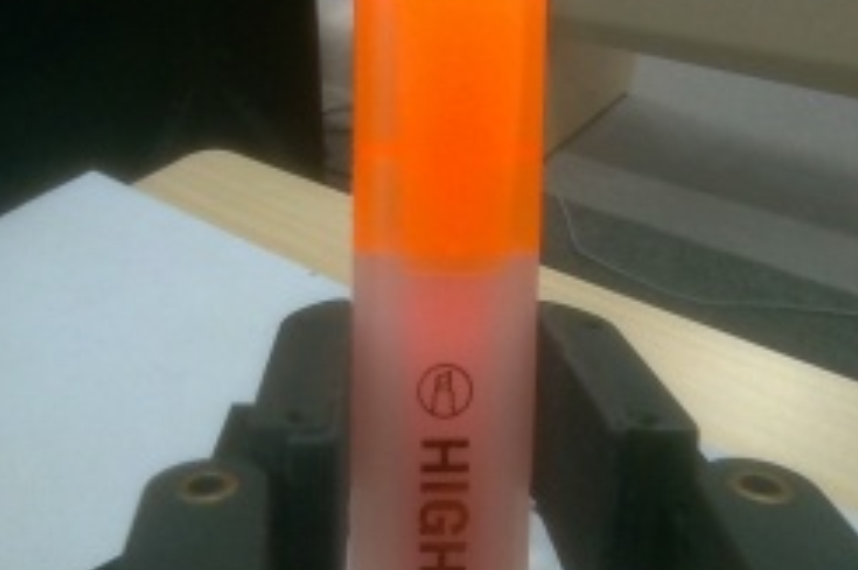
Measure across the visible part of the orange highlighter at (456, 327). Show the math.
True span: about 1.9 cm
Edges: (354, 326), (533, 328)
Span in the image = sqrt((533 - 354)^2 + (328 - 326)^2) = 179 px
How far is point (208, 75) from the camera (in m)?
1.12
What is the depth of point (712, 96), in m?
2.14
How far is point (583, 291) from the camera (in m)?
0.42
